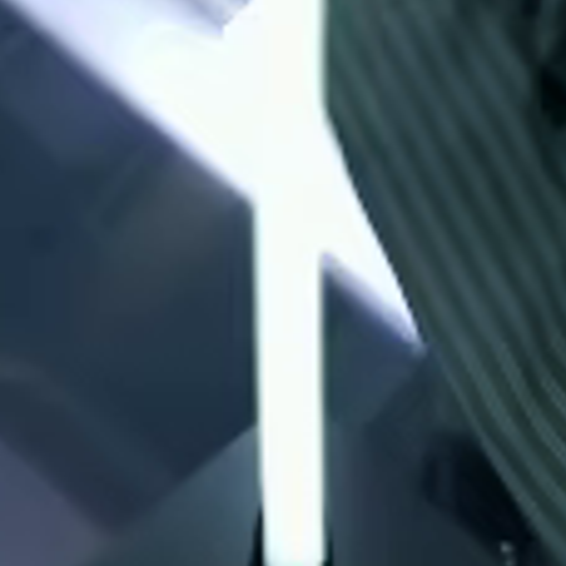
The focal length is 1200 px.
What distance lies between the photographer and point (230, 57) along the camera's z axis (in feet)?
1.558

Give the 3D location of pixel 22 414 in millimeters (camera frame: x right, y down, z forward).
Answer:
(-103, 52, 470)

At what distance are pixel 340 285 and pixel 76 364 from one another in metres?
0.108

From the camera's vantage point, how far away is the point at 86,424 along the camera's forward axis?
0.465m

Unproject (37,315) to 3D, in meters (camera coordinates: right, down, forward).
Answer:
(-0.098, 0.013, 0.474)

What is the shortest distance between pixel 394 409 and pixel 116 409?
10.8 cm

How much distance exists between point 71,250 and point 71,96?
6.4 cm

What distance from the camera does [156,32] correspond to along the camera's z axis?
481 millimetres

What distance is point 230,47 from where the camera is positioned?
476 mm

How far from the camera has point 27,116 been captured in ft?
1.595

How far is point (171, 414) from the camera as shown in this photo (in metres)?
0.460

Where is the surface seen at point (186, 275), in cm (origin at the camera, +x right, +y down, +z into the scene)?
(-3.8, -0.3, 46.6)

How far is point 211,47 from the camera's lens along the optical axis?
0.477 meters

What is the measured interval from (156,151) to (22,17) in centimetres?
8.3

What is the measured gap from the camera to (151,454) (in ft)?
1.506

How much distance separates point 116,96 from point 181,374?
11.6 centimetres

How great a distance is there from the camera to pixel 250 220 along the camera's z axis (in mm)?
464

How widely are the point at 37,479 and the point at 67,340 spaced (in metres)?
0.056
